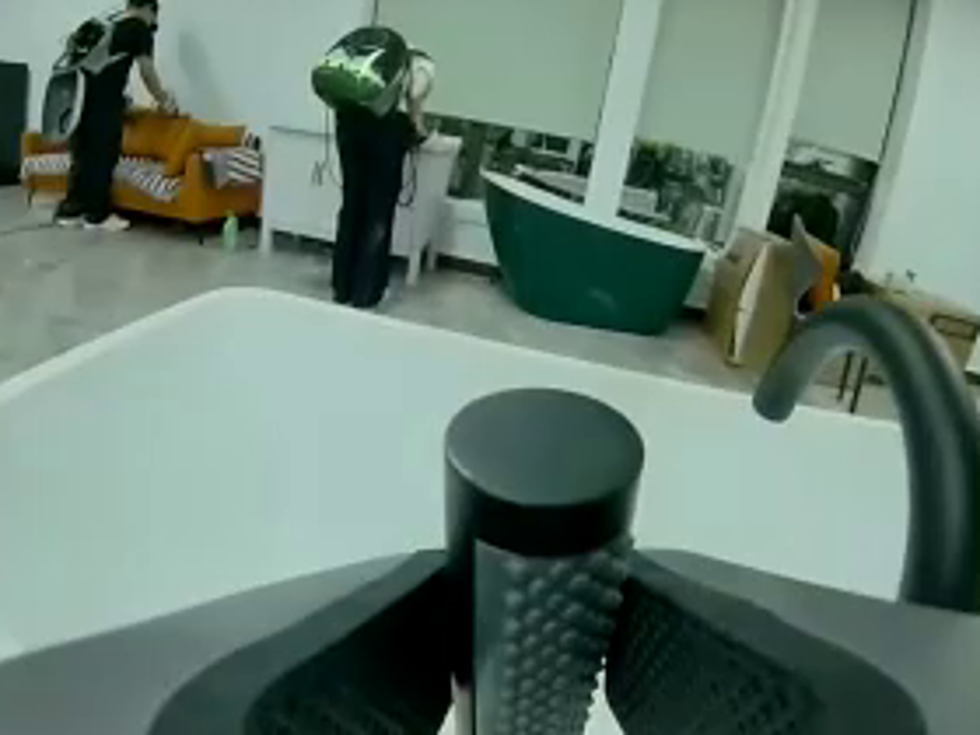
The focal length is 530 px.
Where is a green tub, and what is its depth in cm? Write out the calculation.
Pixel: (572, 267)
Opposite edges: (495, 236), (684, 302)
Size in pixels = √((684 − 495)² + (302 − 236)²) = 200 px
True size ≈ 101.4 cm
Depth = focal length × true size ÷ size in pixels = 530 × 101.4 ÷ 200 = 268.7 cm
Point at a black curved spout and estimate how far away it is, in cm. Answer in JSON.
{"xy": [946, 453], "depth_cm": 11.5}
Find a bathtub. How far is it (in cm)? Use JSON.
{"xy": [239, 442], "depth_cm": 77.5}
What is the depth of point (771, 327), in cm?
237.0
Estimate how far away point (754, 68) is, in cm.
288.2
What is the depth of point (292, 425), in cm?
82.8
